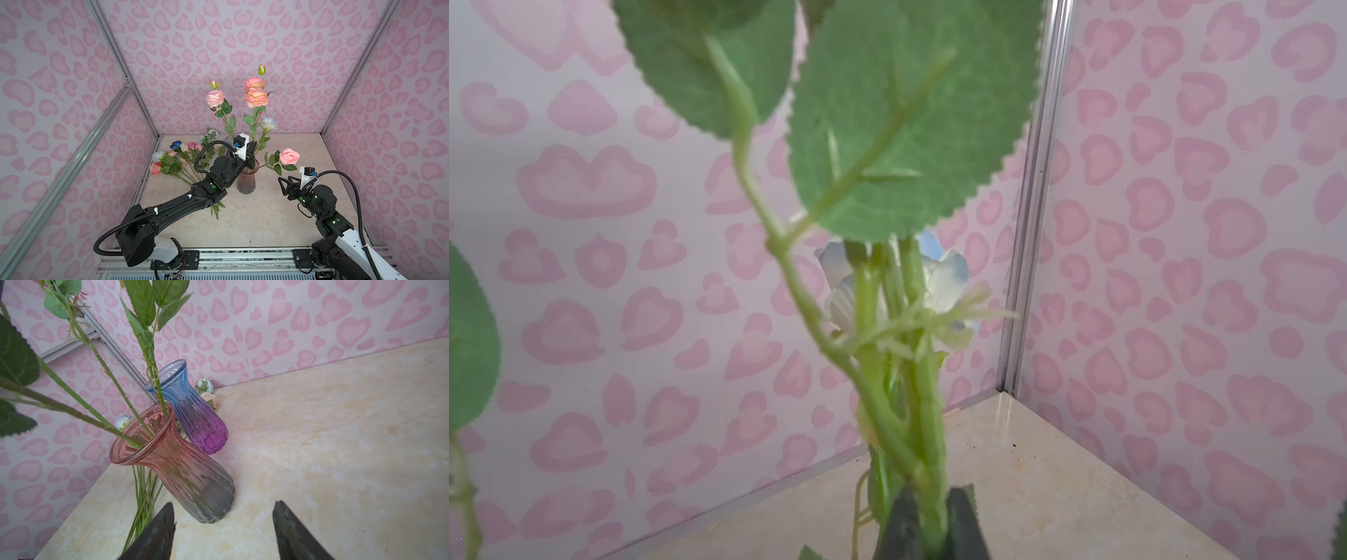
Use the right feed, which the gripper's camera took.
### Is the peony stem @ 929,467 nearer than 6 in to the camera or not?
Yes.

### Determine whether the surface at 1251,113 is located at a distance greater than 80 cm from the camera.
No.

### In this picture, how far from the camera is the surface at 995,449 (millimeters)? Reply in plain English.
From the viewpoint of this photo, the surface at 995,449 is 688 mm away.

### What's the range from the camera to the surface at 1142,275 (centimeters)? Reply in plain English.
Along the camera's viewing axis, the surface at 1142,275 is 62.6 cm out.

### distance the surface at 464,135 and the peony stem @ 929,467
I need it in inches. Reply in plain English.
Straight-line distance, the surface at 464,135 to the peony stem @ 929,467: 18.7 in.

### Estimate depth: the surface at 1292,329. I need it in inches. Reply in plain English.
The distance between the lens and the surface at 1292,329 is 19.3 in.

